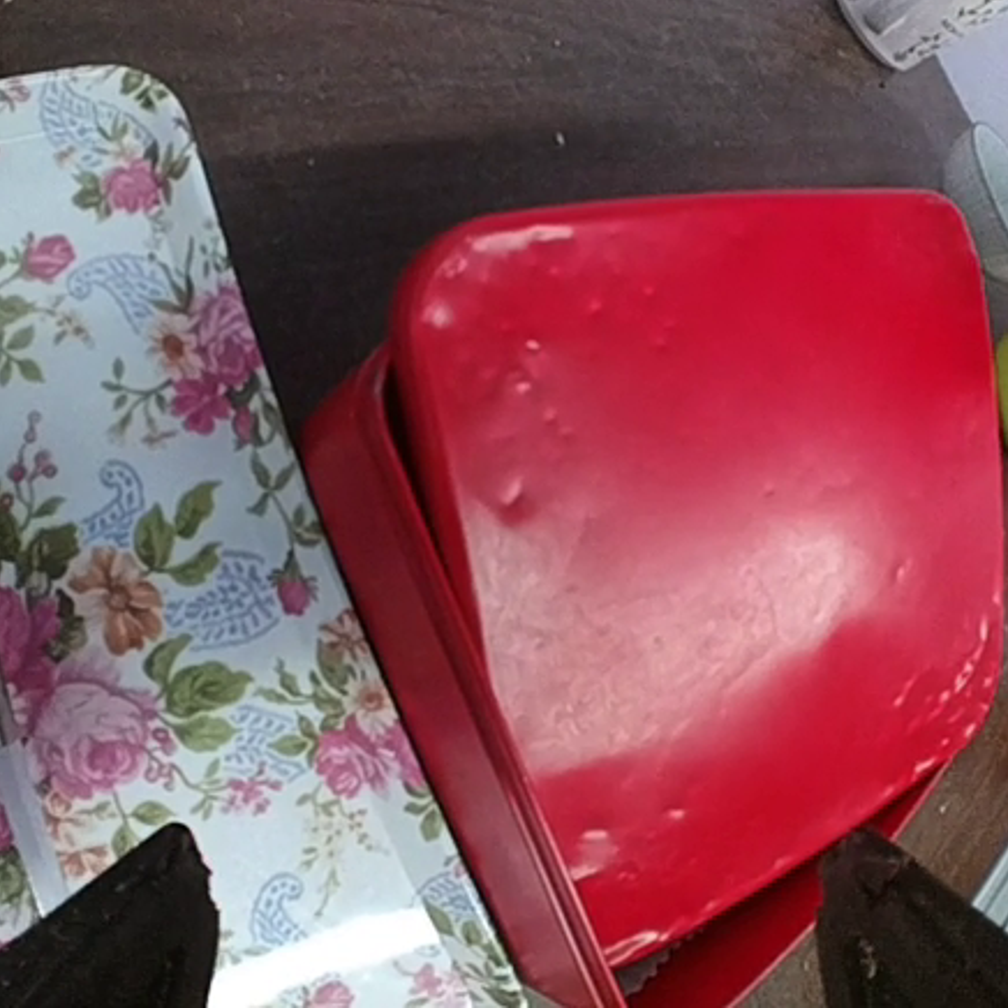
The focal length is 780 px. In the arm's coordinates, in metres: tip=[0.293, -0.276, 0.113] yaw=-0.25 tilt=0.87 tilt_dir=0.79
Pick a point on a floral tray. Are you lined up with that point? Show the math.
Floral tray: at (190, 666)
Where the gripper would land if lowered vertically: (306, 791)
Offset right in the picture ≈ -0.030 m
Offset up in the picture ≈ 0.029 m
Picture right, in the arm's axes = (cos(yaw), sin(yaw)) = (cos(-0.25), sin(-0.25)) = (0.969, -0.247)
Picture up, in the arm's axes = (-sin(yaw), cos(yaw)) = (0.247, 0.969)
Move = offset right · picture right + offset up · picture up = -0.030 · (0.969, -0.247) + 0.029 · (0.247, 0.969) = (-0.022, 0.036) m
Goal = tip + move = (0.293, -0.276) + (-0.022, 0.036) = (0.271, -0.240) m
Length of the move = √((-0.022)² + 0.036²) = 0.042 m
Lined up (within 0.02 m)? 0.042 ≥ 0.02, so no
